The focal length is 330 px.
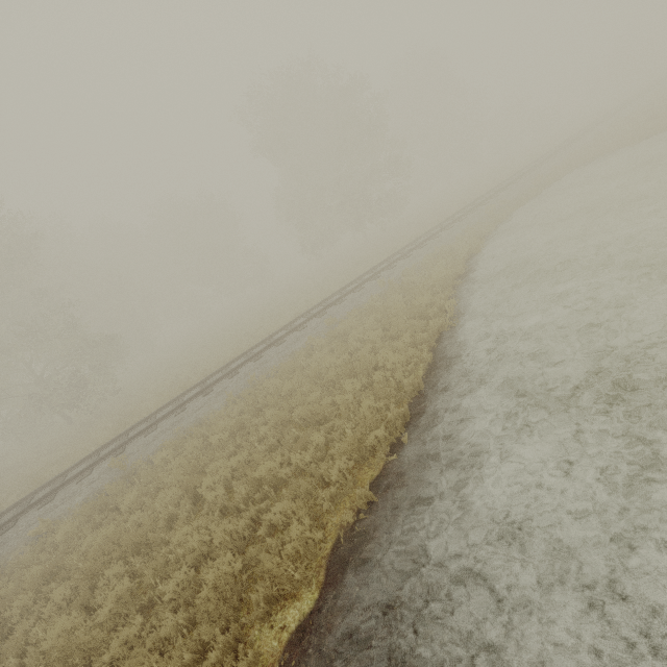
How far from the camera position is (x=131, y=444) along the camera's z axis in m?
12.5

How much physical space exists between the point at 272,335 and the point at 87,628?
1228 cm

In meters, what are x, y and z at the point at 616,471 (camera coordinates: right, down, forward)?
(3.75, 1.83, 4.42)

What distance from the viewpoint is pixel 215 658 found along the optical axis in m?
4.24

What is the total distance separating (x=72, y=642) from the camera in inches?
207

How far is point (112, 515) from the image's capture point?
8.91m

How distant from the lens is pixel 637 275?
26.9ft

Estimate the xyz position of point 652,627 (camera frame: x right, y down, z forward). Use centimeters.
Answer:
(296, 273, 309)

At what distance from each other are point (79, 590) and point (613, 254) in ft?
51.2

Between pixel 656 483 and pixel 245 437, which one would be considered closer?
pixel 656 483

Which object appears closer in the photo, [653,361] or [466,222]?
[653,361]

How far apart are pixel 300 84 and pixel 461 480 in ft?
111

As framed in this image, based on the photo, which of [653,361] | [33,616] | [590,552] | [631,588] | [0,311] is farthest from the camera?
[0,311]

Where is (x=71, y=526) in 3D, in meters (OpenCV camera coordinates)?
(-7.00, 5.16, 8.91)

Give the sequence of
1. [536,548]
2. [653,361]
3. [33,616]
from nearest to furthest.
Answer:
[536,548]
[653,361]
[33,616]

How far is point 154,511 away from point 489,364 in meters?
8.88

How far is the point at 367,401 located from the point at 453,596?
376 centimetres

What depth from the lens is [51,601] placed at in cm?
663

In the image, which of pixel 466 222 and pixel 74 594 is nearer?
pixel 74 594
